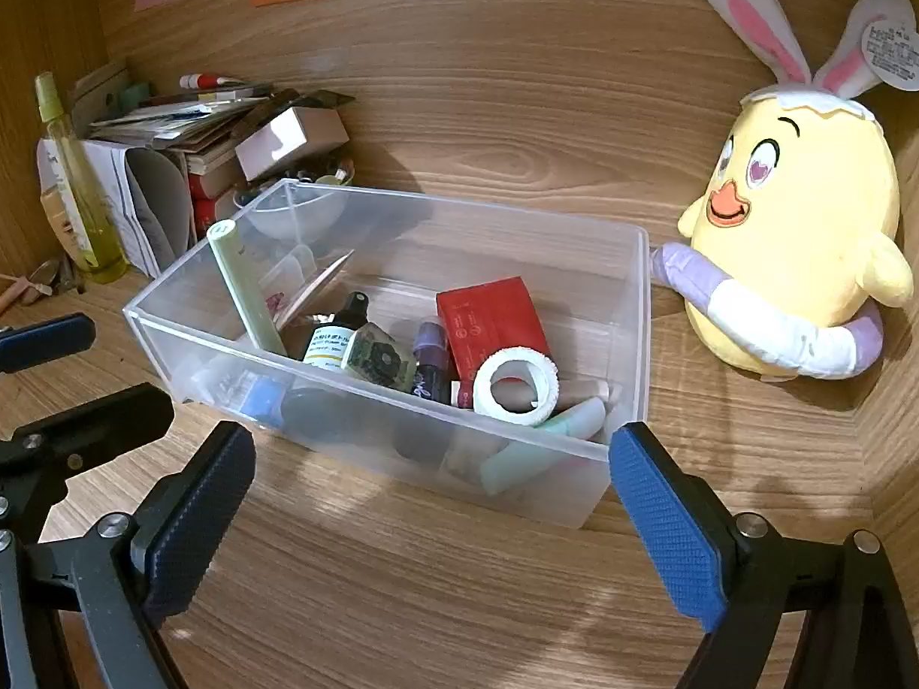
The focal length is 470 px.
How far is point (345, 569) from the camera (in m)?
0.18
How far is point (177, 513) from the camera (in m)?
0.07
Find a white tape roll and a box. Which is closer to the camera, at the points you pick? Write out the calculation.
White tape roll: at (514, 362), depth ≈ 21.2 cm
Box: at (301, 131), depth ≈ 33.7 cm
Depths: 21.2 < 33.7
Closer to the camera: white tape roll
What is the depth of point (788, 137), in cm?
17.6
